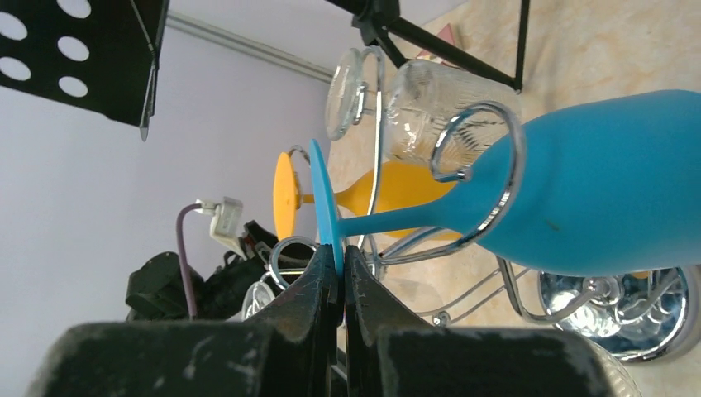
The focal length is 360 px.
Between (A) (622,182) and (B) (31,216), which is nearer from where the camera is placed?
(A) (622,182)

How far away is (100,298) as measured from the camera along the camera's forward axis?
0.79 meters

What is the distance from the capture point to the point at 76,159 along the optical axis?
761 mm

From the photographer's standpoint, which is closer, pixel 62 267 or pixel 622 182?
pixel 622 182

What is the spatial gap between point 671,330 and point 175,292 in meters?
0.50

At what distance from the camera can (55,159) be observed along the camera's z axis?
2.441 feet

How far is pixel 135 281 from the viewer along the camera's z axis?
1.299 feet

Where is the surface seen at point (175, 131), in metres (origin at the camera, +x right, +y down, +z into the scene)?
(-0.423, -0.169, 0.859)

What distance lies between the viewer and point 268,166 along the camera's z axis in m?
0.98

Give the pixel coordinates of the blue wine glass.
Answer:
[595, 190]

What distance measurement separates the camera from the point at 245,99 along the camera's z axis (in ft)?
3.08

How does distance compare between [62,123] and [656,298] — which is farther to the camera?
[62,123]

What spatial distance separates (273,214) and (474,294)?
2.034 ft

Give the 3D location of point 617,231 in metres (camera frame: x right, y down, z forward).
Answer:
(0.085, 0.010, 0.113)

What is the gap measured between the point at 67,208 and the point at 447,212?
0.90 metres

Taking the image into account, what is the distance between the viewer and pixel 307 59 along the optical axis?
98.6 centimetres

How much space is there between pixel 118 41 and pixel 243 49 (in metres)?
0.67

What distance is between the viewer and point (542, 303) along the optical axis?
0.42 m
